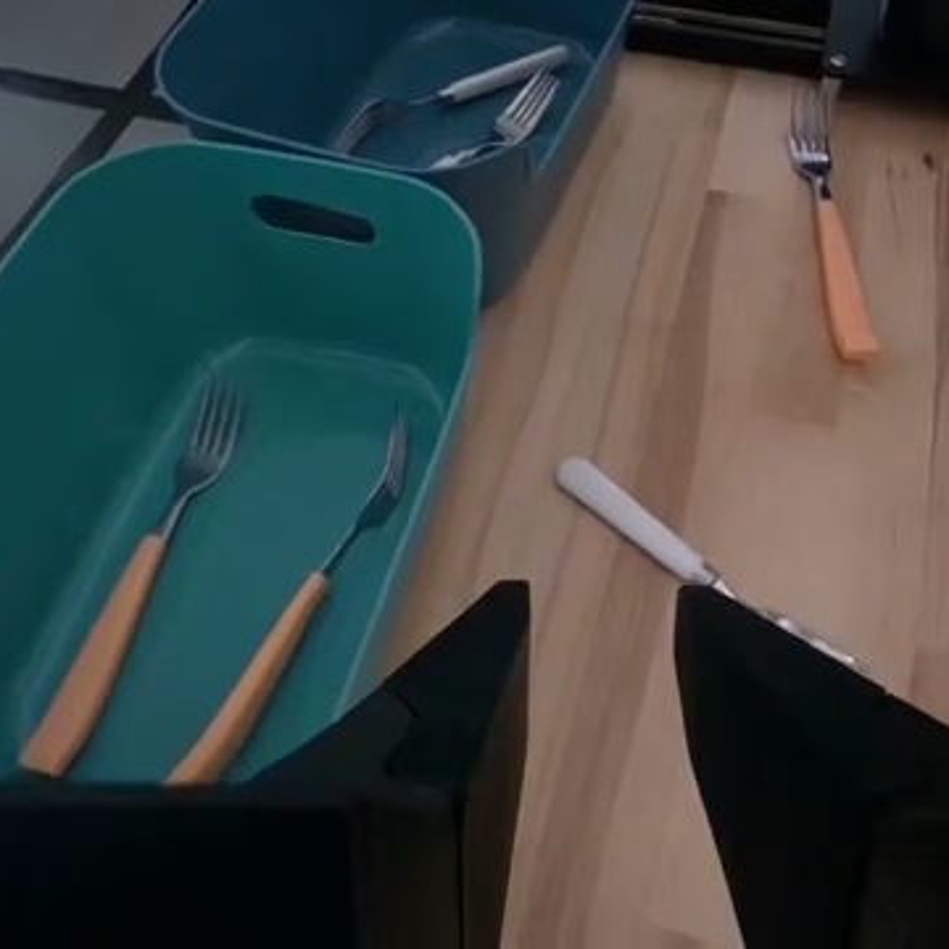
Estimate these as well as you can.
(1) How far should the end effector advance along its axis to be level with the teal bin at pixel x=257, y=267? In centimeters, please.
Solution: Still 32.9 cm.
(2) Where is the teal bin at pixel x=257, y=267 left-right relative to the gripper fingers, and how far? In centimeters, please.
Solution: I'd say 15.0 cm to the left.
